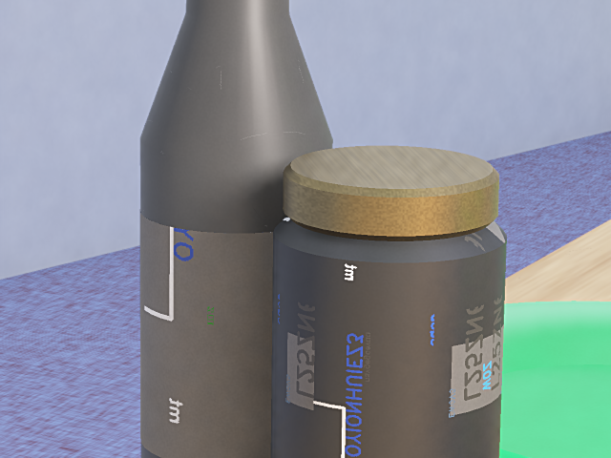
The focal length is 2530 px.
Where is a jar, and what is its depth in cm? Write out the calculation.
Pixel: (388, 305)
Edges: (272, 300), (504, 303)
Size in pixels = √((504 - 272)² + (303 - 300)²) = 232 px
Actual size ≈ 6.7 cm
Distance from the camera = focal length × actual size / size in pixels = 2530 × 6.7 / 232 = 73.1 cm
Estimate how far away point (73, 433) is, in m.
3.116
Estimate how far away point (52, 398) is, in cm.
325.4
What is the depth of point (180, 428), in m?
0.782
